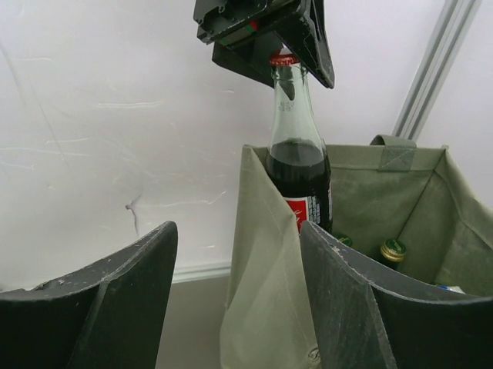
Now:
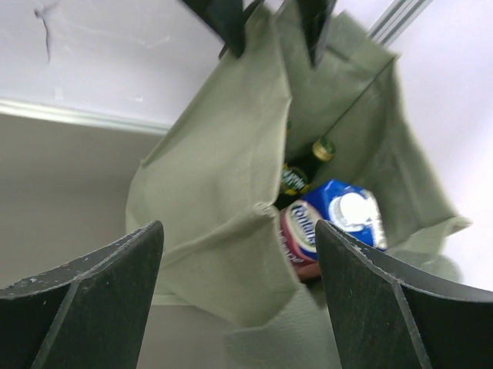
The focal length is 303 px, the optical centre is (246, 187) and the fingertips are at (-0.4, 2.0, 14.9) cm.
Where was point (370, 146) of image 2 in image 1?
[445, 233]
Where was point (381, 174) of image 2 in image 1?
[469, 258]
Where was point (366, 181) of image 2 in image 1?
[456, 269]
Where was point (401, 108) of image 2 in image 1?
[466, 189]
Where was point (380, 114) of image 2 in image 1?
[447, 200]
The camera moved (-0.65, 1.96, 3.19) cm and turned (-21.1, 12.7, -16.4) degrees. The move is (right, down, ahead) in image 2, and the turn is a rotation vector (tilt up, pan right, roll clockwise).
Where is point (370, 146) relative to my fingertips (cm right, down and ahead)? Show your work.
Same point in image 1: (445, 233)
Lens distortion: too large to triangulate
Depth ≈ 33.5 cm
Right of the camera = (x - centre x) * depth / focal length = (370 - 246) * 33.5 / 303 = 13.7 cm
Down from the camera = (y - centre y) * depth / focal length = (146 - 187) * 33.5 / 303 = -4.5 cm
Offset = (right, down, depth) - fingertips = (13.7, -4.5, 33.5) - (-0.4, 2.0, 14.9) = (14.1, -6.5, 18.6) cm
Between the fingers? no
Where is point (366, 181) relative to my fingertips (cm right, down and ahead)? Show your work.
Same point in image 1: (456, 269)
Lens distortion: small
With the camera's turn undone = (456, 269) rotated by (21.1, -12.7, 16.4) degrees = (350, 192)
Parallax in x = 350 - 366 = -16 px
Pixels from centre = 350 - 246 = 104 px
Depth = (focal length * move right - pixels from centre * move ahead) / parallax = (303 * (-0.65) - 104 * 3.19) / (-16) = (-196.95 - 331.76) / (-16) = -528.71 / (-16) = 33.0 cm
Right of the camera = (x - centre x) * depth / focal length = (366 - 246) * 33.0 / 303 = 13.1 cm
Down from the camera = (y - centre y) * depth / focal length = (181 - 187) * 33.0 / 303 = -0.7 cm
Offset = (right, down, depth) - fingertips = (13.1, -0.7, 33.0) - (-0.4, 2.0, 14.9) = (13.5, -2.7, 18.1) cm
Between the fingers? no
